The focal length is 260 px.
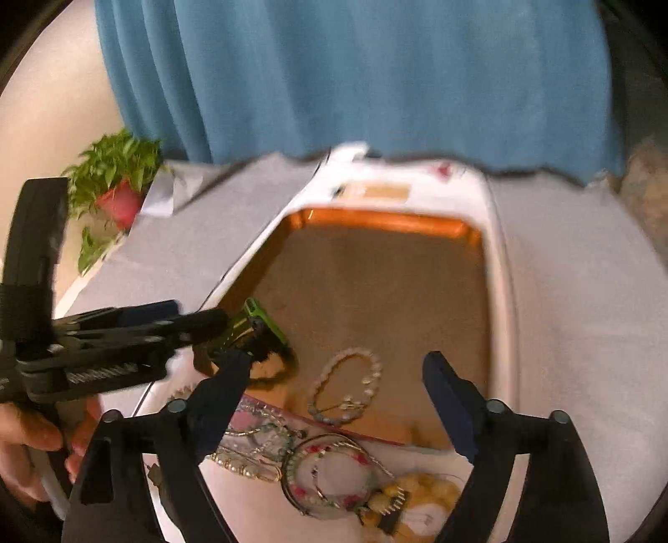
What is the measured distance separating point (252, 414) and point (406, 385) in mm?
119

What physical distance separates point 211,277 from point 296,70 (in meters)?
0.420

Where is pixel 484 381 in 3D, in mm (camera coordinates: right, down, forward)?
(112, 73, 158)

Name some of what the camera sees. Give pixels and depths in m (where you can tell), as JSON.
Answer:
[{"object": "blue curtain", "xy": [355, 75], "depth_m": 0.359}, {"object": "worktop", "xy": [575, 267]}, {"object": "green potted plant", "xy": [115, 174]}]

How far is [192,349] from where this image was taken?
212 mm

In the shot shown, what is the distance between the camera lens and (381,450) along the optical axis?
5.59 inches

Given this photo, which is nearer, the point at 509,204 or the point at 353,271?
the point at 353,271

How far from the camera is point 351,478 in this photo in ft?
0.432

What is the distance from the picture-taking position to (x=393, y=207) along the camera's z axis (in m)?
0.341

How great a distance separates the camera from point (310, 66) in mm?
371

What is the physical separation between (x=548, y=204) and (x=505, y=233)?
145mm

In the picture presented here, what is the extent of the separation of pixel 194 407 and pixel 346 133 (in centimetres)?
55.4

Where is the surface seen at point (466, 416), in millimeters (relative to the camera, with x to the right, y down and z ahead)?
(44, 44, 69)

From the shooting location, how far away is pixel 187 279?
0.323 metres

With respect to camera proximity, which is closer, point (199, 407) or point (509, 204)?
point (199, 407)

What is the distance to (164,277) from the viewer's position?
342 mm

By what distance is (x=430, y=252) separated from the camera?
0.267 m
